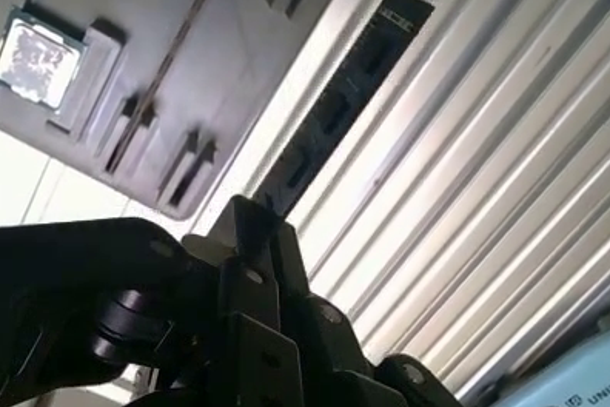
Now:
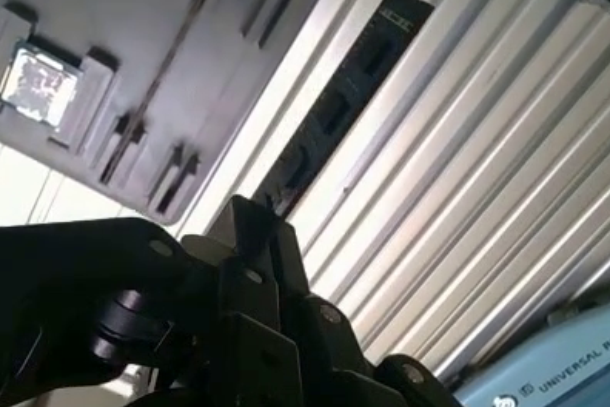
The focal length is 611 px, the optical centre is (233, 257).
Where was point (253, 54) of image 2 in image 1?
[279, 25]
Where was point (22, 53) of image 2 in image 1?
[17, 23]
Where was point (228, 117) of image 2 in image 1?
[249, 99]
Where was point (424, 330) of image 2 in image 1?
[459, 336]
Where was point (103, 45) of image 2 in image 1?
[110, 15]
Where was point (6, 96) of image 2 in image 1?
[0, 73]
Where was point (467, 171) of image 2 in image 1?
[513, 161]
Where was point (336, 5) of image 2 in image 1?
out of view
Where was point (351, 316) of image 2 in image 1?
[380, 321]
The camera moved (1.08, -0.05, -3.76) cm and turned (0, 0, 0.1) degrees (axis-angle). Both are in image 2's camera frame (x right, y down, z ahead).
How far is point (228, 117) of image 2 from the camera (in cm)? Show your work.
Match in image 1: (249, 99)
Lens distortion: small
Corrected for the turn = (249, 99) rotated by (0, 0, -0.1) degrees = (249, 99)
Shift in x = 249 - 228 = 21 px
Pixels from centre = 249 - 233 = 16 px
Depth = (focal length * move right - pixels from centre * move ahead) / shift = (611 * 1.08 - 16 * (-3.76)) / 21 = (659.88 - (-60.16)) / 21 = 720.04 / 21 = 34.3 cm
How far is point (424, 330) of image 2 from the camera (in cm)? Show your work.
Match in image 1: (459, 336)
Lens distortion: small
Corrected for the turn = (459, 336) rotated by (0, 0, -0.1) degrees = (459, 336)
Shift in x = 459 - 424 = 35 px
Pixels from centre = 459 - 233 = 226 px
Depth = (focal length * move right - pixels from centre * move ahead) / shift = (611 * 1.08 - 226 * (-3.76)) / 35 = (659.88 - (-849.76)) / 35 = 1509.64 / 35 = 43.1 cm
